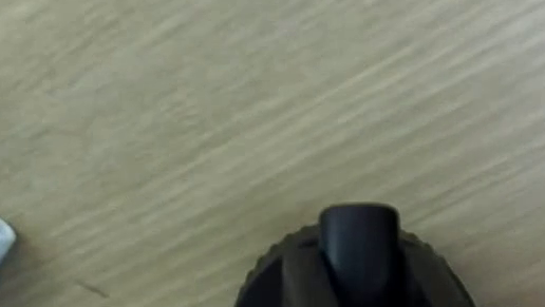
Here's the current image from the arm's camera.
Distance of the surface at (175, 165) from the lens?
[a] 24.2 cm
[b] 13.3 cm
[c] 44.0 cm
[a] 24.2 cm
Give me the range from the camera to the surface at (71, 242).
[a] 24.7 cm
[b] 13.7 cm
[a] 24.7 cm
How far does the camera sit from the surface at (332, 3)?
[a] 11.0 cm
[b] 49.9 cm
[c] 5.2 cm
[d] 23.4 cm
[d] 23.4 cm
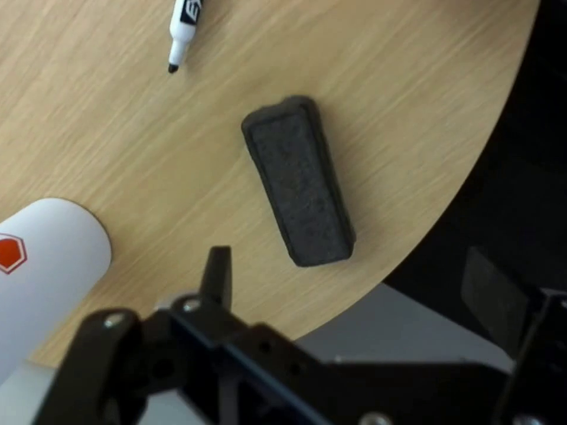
Distance of the surface at (525, 316) from the lens?
[a] 12.7 cm
[b] 24.8 cm
[c] 48.5 cm
[a] 12.7 cm
Give me the range from the camera to the surface at (273, 323).
[a] 26.7 cm
[b] 40.2 cm
[b] 40.2 cm
How far does the camera sit from the surface at (323, 103)?
[a] 92.4 cm
[b] 53.9 cm
[c] 31.4 cm
[c] 31.4 cm
